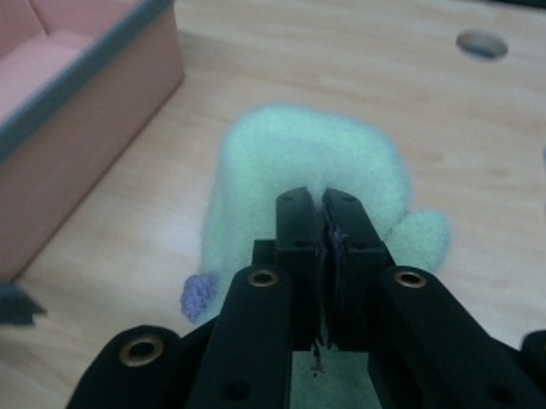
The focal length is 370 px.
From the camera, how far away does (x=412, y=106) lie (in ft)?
1.04

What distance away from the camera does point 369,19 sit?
392 millimetres

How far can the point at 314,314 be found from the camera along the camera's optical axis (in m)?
0.08

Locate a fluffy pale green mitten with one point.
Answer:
(304, 171)

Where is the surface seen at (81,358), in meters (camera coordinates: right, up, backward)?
(-0.107, -0.086, -0.207)

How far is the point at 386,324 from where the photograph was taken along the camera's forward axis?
0.07m

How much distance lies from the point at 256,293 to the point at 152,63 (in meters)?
0.26

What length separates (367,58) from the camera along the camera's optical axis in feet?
1.16

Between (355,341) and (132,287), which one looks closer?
(355,341)

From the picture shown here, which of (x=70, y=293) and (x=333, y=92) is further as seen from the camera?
(x=333, y=92)

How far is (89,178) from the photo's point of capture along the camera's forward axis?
0.26 m

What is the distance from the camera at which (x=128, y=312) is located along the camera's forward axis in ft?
0.72

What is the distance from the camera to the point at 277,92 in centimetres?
32.7

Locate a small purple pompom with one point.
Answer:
[200, 295]

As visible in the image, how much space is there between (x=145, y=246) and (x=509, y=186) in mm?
261

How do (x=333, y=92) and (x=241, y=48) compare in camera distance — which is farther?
(x=241, y=48)

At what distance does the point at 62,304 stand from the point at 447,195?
0.868 feet

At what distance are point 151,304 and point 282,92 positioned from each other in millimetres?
206

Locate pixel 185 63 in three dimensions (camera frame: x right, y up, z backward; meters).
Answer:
(-0.083, 0.134, -0.353)
